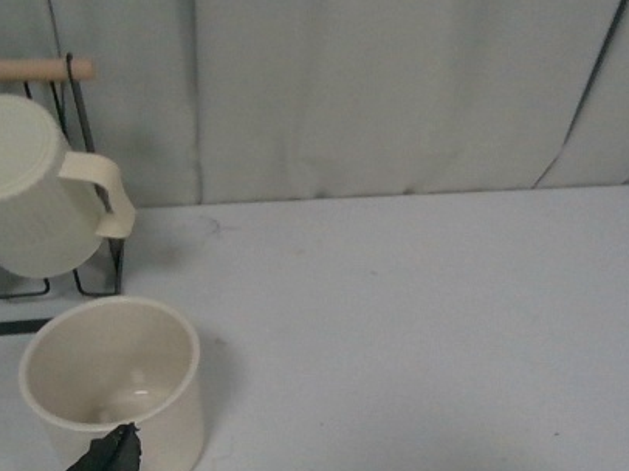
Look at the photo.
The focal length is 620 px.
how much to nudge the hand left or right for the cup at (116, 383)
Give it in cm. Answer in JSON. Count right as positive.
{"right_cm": -14.3}
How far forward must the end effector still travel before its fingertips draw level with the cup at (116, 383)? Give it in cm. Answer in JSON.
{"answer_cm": 25.1}
